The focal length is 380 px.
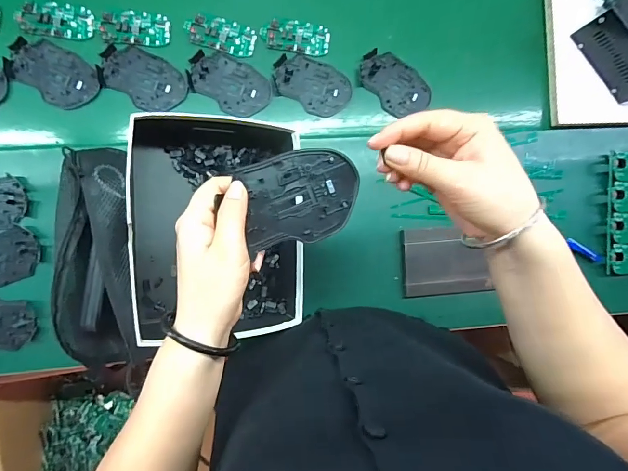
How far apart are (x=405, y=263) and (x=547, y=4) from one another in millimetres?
445

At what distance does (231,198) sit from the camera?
0.928 ft

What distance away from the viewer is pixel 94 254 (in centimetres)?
44.1

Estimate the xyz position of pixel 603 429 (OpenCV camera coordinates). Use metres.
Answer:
(0.210, 0.141, 0.280)

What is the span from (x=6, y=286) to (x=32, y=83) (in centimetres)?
27.5

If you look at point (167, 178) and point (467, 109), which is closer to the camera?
point (167, 178)

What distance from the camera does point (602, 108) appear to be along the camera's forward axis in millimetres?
604

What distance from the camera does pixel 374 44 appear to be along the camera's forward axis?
2.414ft

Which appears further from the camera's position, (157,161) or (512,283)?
(157,161)

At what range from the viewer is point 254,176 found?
300mm

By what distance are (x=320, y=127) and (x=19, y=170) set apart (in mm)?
414

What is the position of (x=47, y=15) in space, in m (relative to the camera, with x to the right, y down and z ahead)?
(-0.354, -0.291, 0.494)

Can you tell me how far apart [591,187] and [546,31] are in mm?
250

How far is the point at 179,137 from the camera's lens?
1.528 ft

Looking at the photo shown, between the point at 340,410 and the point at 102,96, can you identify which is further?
the point at 102,96

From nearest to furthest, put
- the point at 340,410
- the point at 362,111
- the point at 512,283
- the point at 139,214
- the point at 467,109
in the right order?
the point at 340,410 → the point at 512,283 → the point at 139,214 → the point at 362,111 → the point at 467,109

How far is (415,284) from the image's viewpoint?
554 millimetres

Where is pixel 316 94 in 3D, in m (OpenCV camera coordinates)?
(0.003, -0.203, 0.550)

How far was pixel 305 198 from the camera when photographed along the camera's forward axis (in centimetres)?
31.1

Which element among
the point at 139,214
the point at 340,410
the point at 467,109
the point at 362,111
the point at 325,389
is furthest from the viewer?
the point at 467,109

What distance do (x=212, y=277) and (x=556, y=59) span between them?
0.616 meters

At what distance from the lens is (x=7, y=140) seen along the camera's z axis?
19.42 inches

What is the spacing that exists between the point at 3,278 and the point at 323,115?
49.4cm
